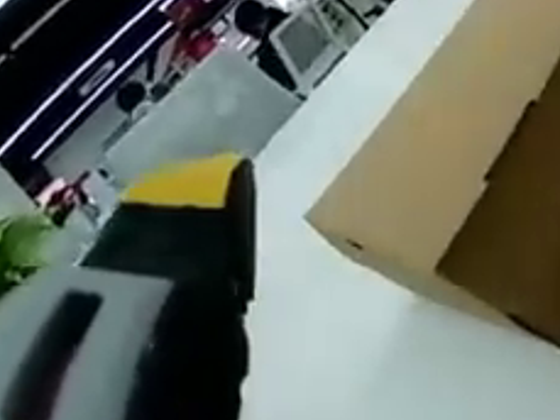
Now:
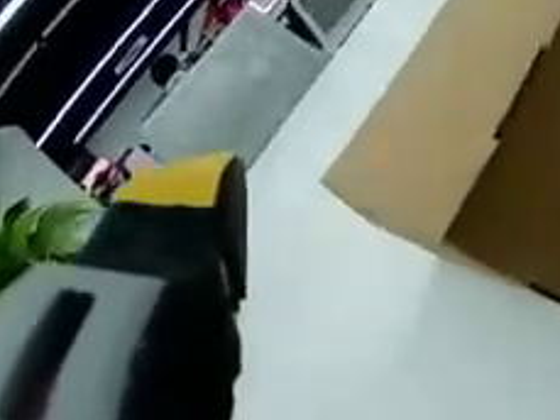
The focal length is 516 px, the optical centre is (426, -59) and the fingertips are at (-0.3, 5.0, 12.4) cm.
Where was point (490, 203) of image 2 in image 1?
[483, 232]
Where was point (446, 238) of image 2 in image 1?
[436, 270]
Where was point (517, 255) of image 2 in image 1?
[498, 285]
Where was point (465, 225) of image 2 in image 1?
[456, 258]
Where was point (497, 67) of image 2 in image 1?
[488, 114]
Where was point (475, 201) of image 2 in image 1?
[465, 237]
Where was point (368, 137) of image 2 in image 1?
[354, 175]
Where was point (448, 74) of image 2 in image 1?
[437, 122]
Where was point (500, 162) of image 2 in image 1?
[489, 202]
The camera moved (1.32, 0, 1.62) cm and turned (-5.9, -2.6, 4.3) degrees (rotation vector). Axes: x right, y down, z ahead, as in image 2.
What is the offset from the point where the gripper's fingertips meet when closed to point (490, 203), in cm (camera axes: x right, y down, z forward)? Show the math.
Same point in image 1: (483, 232)
Lens distortion: too large to triangulate
Depth by eye ≈ 15.7 cm
Right of the camera ≈ 2.2 cm
Down from the camera ≈ 8.8 cm
From the fingertips = (right, down, depth) − fingertips = (2.2, 8.8, 15.7) − (-0.3, 5.0, 12.4) = (2.5, 3.8, 3.3) cm
Is that point where the fingertips would close? no
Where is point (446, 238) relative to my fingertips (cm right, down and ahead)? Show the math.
Same point in image 1: (436, 270)
Lens distortion: too large to triangulate
Depth by eye ≈ 14.6 cm
Right of the camera ≈ 0.6 cm
Down from the camera ≈ 9.5 cm
From the fingertips = (right, down, depth) − fingertips = (0.6, 9.5, 14.6) − (-0.3, 5.0, 12.4) = (0.9, 4.5, 2.2) cm
Is that point where the fingertips would close? no
